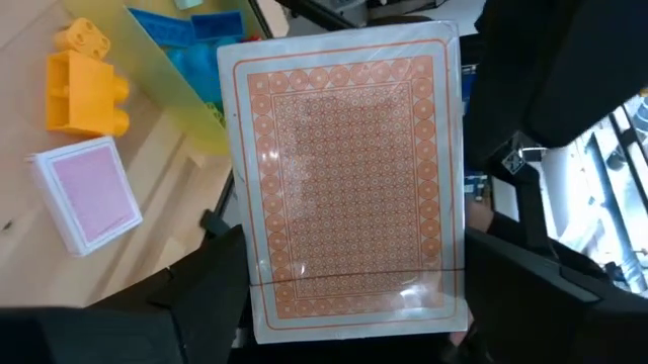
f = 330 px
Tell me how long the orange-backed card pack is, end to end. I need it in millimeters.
91 mm

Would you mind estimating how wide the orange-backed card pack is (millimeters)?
64 mm

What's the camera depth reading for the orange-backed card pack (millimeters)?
94 mm

